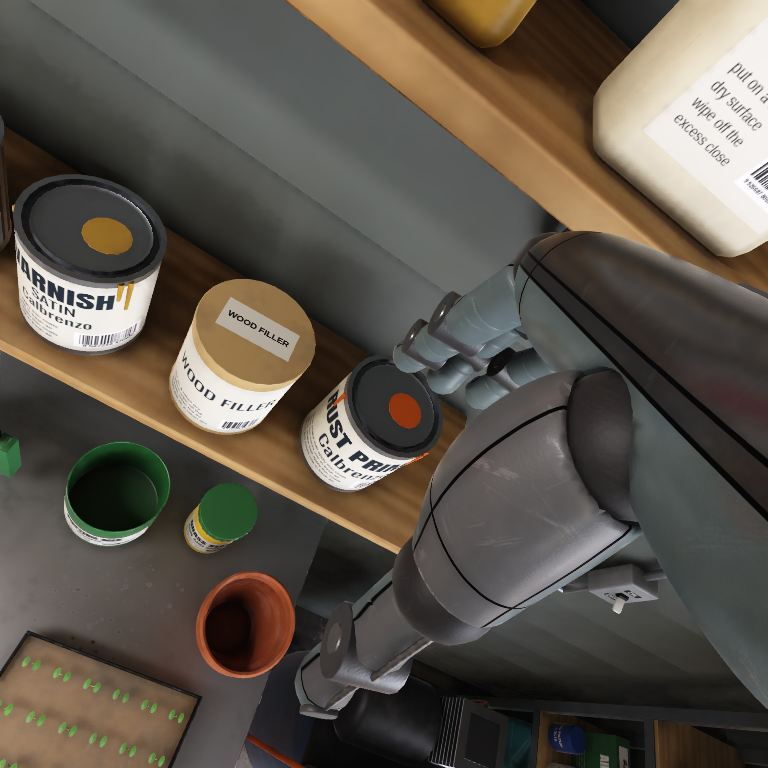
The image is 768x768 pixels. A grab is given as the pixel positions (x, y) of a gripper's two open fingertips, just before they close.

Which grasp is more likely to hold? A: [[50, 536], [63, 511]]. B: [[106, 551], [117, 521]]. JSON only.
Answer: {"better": "B", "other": "finger_hits_object"}

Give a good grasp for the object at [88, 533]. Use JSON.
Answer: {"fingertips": [[99, 552], [103, 517]]}

